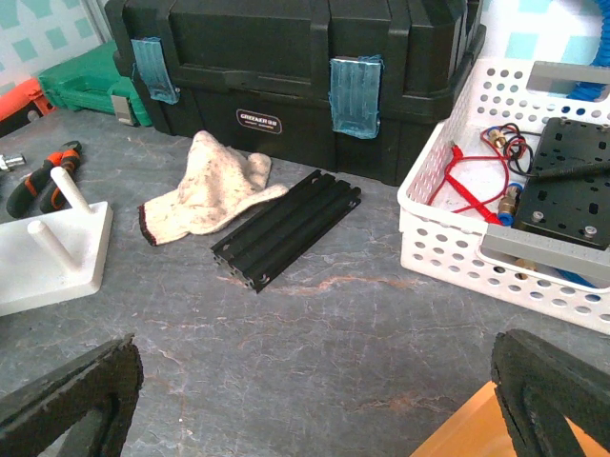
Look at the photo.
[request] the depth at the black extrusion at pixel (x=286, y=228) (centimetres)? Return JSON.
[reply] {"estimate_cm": 33.9}
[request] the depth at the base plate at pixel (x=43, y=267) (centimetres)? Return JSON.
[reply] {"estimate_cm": 34.0}
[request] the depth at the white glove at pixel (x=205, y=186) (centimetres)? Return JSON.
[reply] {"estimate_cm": 37.2}
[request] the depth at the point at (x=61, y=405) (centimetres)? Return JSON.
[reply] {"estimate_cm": 6.9}
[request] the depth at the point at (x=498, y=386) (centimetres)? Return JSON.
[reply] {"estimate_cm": 9.5}
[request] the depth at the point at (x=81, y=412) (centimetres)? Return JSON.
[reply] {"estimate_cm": 7.5}
